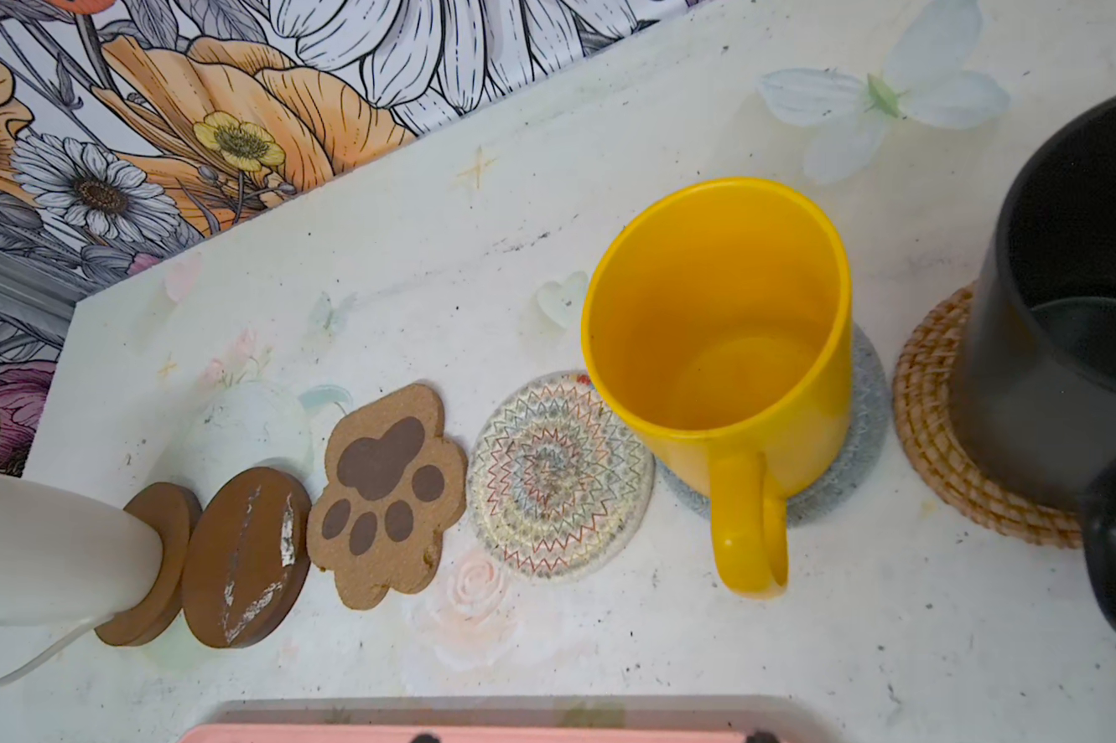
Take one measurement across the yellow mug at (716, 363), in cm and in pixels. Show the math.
Actual span ≈ 11.5 cm
Endpoints: (715, 180), (718, 572)
Span in pixels = √((718 − 715)² + (572 − 180)²) = 392 px
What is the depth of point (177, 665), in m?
0.375
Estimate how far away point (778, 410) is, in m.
0.150
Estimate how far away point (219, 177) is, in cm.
50.4
